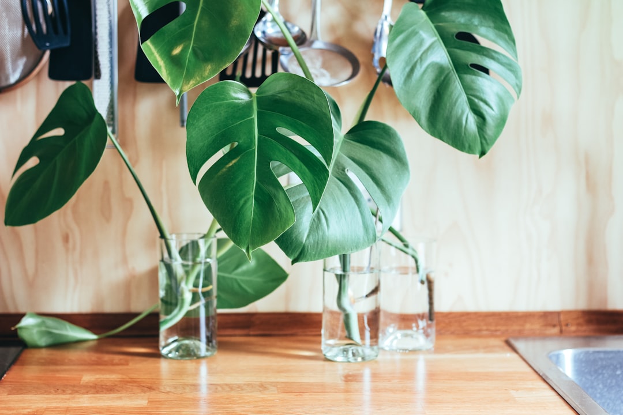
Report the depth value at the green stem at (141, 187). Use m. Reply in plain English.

The depth at the green stem at (141, 187) is 1.33 m.

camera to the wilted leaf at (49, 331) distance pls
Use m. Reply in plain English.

From the viewpoint of this photo, the wilted leaf at (49, 331) is 1.43 m away.

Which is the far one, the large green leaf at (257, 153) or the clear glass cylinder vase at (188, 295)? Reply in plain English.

In terms of distance to the camera, between the large green leaf at (257, 153) and the clear glass cylinder vase at (188, 295) the larger belongs to the clear glass cylinder vase.

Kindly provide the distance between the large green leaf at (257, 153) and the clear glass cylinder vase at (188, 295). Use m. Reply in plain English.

Measured in 3D, the distance from the large green leaf at (257, 153) to the clear glass cylinder vase at (188, 295) is 0.34 m.

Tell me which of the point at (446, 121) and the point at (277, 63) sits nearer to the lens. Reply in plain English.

Of the point at (446, 121) and the point at (277, 63), the one in front from the camera's view is the point at (446, 121).

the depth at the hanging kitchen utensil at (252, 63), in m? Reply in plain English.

The hanging kitchen utensil at (252, 63) appears at a camera distance of 1.49 m.

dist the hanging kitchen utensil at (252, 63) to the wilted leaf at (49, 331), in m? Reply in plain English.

Measured in 3D, the distance from the hanging kitchen utensil at (252, 63) to the wilted leaf at (49, 331) is 0.56 m.

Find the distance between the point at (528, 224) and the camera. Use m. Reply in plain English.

In camera coordinates, the point at (528, 224) has a depth of 1.55 m.

